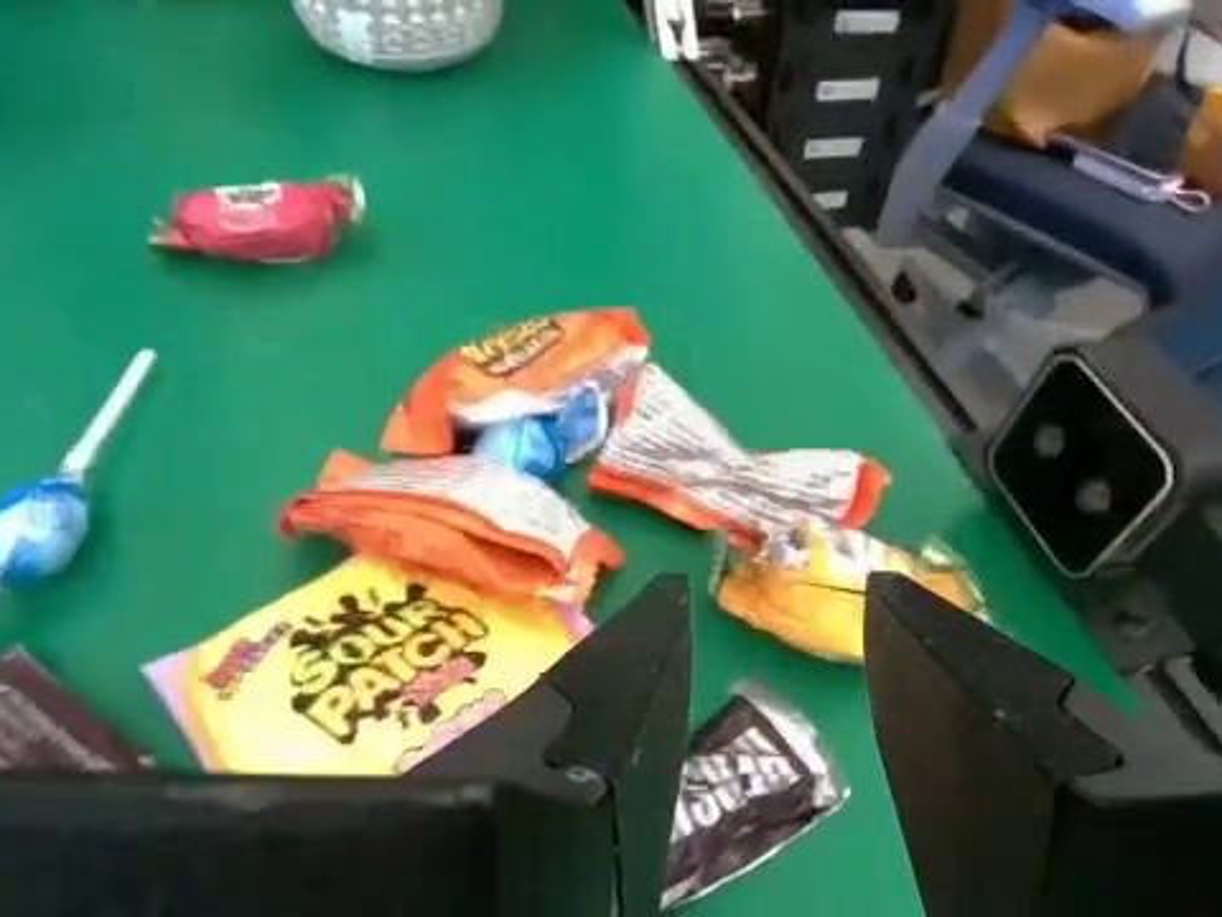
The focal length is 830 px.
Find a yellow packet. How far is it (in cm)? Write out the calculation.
Position in the image: (787, 587)
Opposite edges: (835, 661), (859, 531)
Apparent span = sqrt((859 - 835)^2 + (661 - 531)^2) = 132 px
Actual span: about 3.0 cm
Depth = focal length * actual span / apparent span = 830 * 3.0 / 132 = 18.9 cm
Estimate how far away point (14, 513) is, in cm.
17.7
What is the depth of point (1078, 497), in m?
0.194
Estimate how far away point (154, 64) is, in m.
0.353
